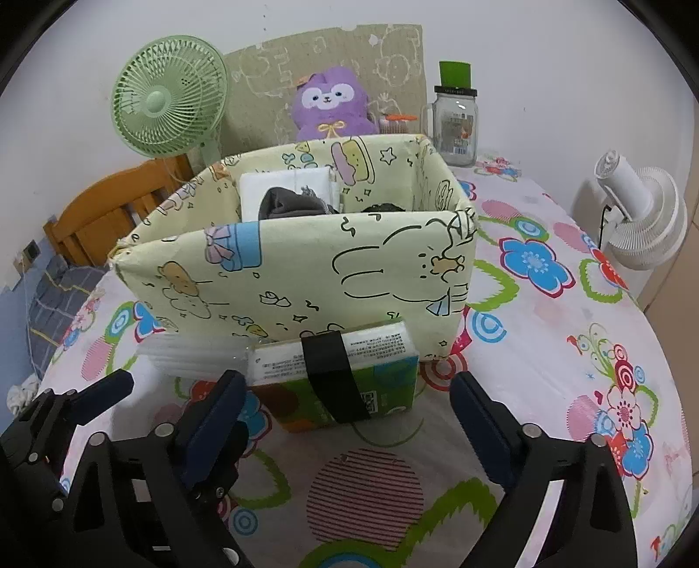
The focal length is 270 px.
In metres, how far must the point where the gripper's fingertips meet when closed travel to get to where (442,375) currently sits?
0.06

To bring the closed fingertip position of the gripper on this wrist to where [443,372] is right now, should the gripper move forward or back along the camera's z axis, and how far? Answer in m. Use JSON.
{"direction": "forward", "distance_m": 0.023}

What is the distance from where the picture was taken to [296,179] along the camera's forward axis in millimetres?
205

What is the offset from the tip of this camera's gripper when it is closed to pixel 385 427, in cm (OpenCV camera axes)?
(1.9, 3.4, 0.5)

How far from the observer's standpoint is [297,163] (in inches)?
8.45

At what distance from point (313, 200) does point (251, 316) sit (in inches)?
3.26

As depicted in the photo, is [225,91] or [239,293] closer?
[239,293]

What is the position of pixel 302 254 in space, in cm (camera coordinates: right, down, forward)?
(-1.7, -1.7, 10.1)

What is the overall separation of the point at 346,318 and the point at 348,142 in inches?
6.25

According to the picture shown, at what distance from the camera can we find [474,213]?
0.290ft

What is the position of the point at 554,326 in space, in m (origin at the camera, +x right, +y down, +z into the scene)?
(0.156, 0.020, 0.158)

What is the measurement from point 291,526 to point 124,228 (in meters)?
0.94

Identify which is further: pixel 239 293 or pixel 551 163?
pixel 551 163

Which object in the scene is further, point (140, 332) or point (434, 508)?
point (140, 332)

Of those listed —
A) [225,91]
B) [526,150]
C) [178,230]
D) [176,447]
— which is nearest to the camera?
[176,447]

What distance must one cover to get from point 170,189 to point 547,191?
0.97 meters

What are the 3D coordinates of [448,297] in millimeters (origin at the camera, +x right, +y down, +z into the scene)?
(44, -1, 112)

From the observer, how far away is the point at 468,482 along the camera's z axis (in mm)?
104

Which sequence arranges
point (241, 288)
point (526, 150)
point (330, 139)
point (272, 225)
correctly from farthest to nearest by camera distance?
point (526, 150), point (330, 139), point (241, 288), point (272, 225)

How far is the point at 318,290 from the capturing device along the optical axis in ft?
0.38

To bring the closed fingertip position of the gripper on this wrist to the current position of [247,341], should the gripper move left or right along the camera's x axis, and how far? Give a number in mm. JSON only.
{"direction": "left", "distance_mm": 58}

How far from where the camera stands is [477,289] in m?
0.19

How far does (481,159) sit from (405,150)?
0.34 m

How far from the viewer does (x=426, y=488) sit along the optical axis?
107 millimetres

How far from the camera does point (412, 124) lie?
1.261 ft

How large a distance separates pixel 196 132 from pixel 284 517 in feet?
1.57

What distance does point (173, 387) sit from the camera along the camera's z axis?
0.16 m
